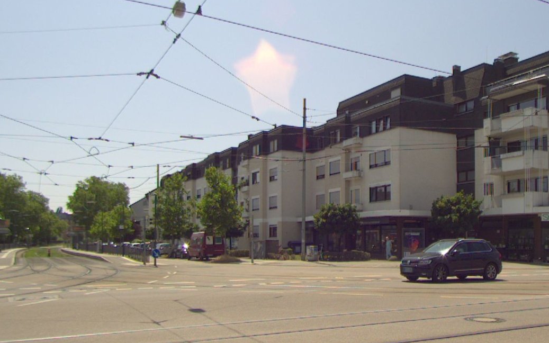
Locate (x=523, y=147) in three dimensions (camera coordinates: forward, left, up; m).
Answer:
(34.75, -17.04, 1.62)

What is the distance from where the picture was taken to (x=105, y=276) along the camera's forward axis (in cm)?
2022

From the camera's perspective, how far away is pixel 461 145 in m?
42.4

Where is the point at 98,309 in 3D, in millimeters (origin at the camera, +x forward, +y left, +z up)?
(10368, 3460, -2615)

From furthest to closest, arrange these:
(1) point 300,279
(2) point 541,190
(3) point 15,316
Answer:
(2) point 541,190, (1) point 300,279, (3) point 15,316

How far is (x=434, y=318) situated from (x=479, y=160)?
34.6 metres

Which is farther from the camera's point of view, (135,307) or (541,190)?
(541,190)

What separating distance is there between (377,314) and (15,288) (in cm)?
1093

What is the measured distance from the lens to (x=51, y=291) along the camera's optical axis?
544 inches

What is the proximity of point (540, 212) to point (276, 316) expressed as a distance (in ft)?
98.9

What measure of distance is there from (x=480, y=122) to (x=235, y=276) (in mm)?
26417

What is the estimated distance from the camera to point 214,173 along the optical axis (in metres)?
43.4

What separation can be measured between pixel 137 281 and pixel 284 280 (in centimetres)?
485

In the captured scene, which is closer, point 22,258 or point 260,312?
point 260,312

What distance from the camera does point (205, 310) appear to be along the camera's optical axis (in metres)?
10.1

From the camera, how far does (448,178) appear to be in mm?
42802

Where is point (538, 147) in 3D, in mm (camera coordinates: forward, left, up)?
(34845, -18158, 1651)

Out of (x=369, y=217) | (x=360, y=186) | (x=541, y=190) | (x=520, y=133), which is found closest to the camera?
(x=541, y=190)

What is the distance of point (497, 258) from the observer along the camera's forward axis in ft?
67.7

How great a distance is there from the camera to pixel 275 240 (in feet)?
148

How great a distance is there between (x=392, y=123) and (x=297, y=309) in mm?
33147

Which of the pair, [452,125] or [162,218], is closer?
[452,125]

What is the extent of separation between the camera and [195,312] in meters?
10.0
